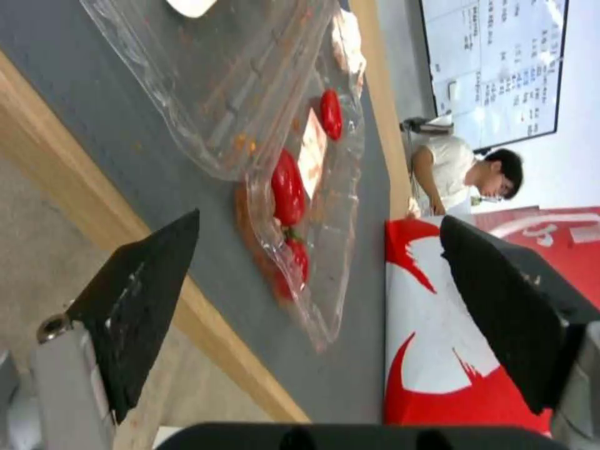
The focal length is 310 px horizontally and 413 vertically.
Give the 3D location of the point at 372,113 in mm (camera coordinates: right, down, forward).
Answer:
(114, -133, 472)

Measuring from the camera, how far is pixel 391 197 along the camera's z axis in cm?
58.5

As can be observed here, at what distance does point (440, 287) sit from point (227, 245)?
12.38 inches

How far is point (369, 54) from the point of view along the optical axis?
1.641 ft

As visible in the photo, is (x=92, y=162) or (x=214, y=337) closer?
(x=92, y=162)

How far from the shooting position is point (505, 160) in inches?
79.88

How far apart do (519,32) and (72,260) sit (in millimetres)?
3225

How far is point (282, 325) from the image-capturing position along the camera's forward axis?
0.186 metres

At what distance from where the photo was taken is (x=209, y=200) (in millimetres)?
140

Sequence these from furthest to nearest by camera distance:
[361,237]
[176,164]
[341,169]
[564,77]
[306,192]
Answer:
[564,77]
[361,237]
[341,169]
[306,192]
[176,164]

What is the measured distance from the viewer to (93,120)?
0.099 m

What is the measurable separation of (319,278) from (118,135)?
135 mm

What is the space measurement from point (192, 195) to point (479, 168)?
7.683ft

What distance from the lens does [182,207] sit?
5.02 inches

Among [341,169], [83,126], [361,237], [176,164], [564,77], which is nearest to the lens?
[83,126]

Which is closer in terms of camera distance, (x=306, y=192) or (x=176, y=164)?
(x=176, y=164)

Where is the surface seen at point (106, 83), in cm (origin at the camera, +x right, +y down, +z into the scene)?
(-6.5, -3.7, 10.3)

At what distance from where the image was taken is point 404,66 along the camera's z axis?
10.263 feet

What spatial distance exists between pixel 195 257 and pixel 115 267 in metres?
0.046

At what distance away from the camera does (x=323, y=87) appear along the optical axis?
26.4 cm

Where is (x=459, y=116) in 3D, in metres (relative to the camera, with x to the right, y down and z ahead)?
(1.663, -0.867, 3.147)

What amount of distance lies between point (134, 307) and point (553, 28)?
11.027 ft

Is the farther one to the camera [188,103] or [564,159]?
[564,159]
